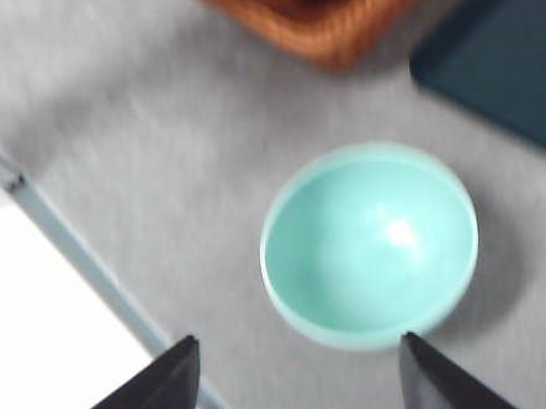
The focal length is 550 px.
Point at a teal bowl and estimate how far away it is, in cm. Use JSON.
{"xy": [370, 239], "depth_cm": 35.6}
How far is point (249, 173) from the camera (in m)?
0.419
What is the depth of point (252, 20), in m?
0.407
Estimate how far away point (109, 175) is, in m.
0.460
